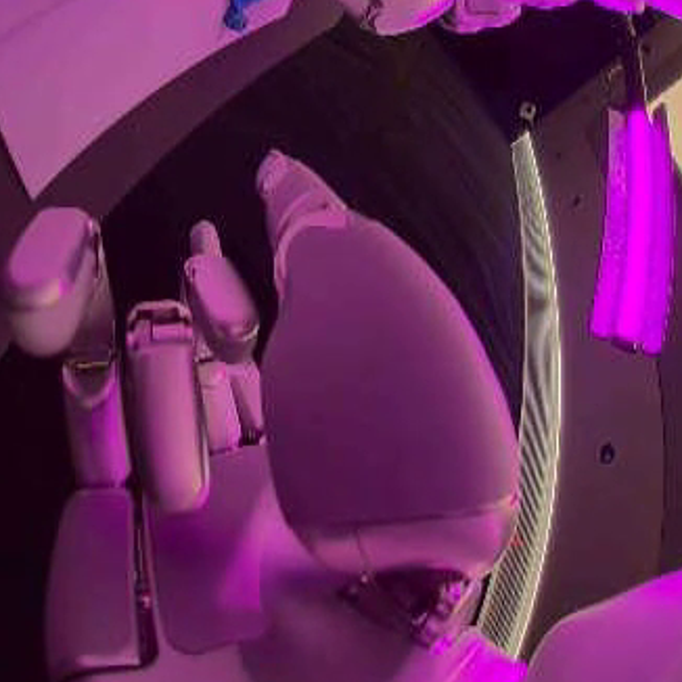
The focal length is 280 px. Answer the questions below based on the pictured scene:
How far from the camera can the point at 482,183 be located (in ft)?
5.82

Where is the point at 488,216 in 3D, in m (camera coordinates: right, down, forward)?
(1.038, -0.631, 1.743)

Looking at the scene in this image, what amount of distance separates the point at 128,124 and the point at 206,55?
108 mm

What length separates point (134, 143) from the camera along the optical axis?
20.0cm

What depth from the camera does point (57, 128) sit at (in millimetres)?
97

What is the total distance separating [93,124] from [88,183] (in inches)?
2.42

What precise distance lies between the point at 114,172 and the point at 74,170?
0.07 meters

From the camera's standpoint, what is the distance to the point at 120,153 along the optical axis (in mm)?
188

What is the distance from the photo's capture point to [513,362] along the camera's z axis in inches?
67.38

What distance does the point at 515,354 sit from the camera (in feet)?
5.73

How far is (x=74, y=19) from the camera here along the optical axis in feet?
0.19

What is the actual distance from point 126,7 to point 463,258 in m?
1.60

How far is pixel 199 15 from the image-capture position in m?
0.15

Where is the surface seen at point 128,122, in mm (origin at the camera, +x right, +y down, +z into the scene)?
(-189, -155, 171)

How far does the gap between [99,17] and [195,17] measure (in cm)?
11.1

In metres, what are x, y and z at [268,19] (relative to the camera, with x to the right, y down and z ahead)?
(-0.086, -0.357, 0.274)

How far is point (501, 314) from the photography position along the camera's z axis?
166.8 centimetres
